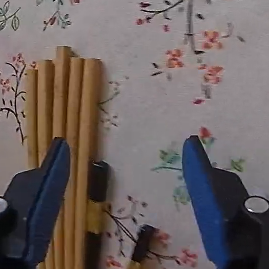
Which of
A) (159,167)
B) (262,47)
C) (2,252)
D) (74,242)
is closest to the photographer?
(2,252)

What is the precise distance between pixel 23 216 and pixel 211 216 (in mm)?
52

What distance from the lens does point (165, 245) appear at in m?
0.161

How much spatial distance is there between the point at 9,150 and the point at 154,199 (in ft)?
0.335

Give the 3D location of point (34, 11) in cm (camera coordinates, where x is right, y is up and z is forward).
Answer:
(-6.4, 7.6, 18.0)

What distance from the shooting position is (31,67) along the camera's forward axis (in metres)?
0.185

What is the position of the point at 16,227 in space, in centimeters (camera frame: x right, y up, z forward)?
(-3.1, -2.6, 7.9)

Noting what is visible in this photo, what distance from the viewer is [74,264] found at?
182mm

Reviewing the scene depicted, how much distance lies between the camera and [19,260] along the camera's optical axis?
0.070 meters

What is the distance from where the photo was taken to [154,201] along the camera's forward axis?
0.161 m

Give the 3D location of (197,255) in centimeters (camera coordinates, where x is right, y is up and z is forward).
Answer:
(3.2, -6.4, 15.5)

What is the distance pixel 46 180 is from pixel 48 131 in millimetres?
85

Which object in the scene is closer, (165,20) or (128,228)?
(165,20)

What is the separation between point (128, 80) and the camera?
0.159m

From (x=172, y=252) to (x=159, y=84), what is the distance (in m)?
0.089

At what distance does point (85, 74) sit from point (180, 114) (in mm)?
54

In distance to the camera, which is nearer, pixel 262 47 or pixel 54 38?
pixel 262 47

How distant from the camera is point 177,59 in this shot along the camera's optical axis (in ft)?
0.485

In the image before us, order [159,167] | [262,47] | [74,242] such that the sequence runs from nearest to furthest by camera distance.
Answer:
[262,47] → [159,167] → [74,242]

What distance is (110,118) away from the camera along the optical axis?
0.166 m

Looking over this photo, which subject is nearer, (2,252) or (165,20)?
(2,252)

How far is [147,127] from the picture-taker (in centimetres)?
15.8

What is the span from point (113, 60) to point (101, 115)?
30mm
